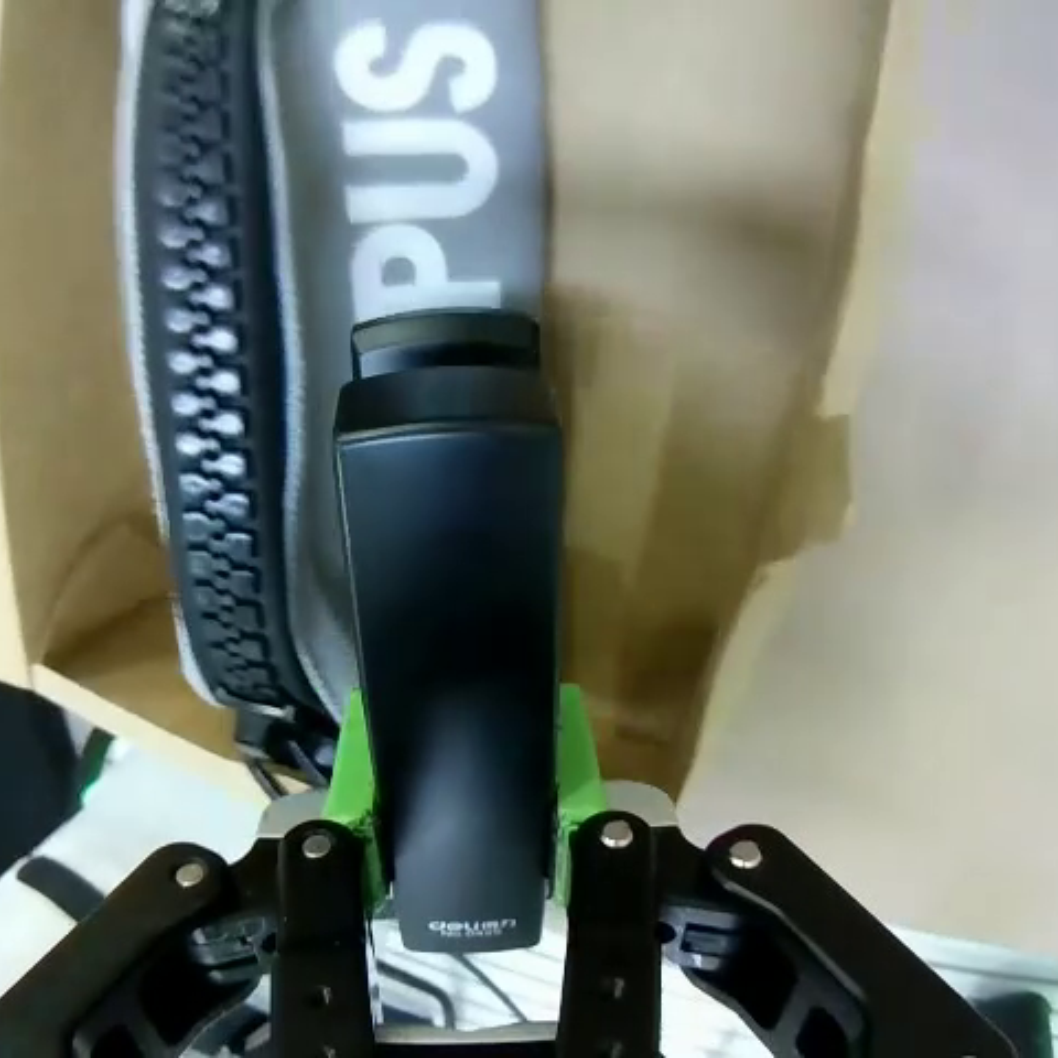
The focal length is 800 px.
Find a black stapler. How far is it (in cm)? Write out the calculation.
Location: (448, 598)
Edge pixels: (355, 636), (555, 623)
Size in the image = √((555 - 355)² + (636 - 623)²) = 200 px
Physical size ≈ 2.7 cm
Depth = focal length × physical size / size in the image = 800 × 2.7 / 200 = 10.8 cm
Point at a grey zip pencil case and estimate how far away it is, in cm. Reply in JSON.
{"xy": [402, 177], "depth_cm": 16.8}
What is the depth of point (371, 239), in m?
0.172
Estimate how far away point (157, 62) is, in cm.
12.7
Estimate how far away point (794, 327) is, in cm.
17.9
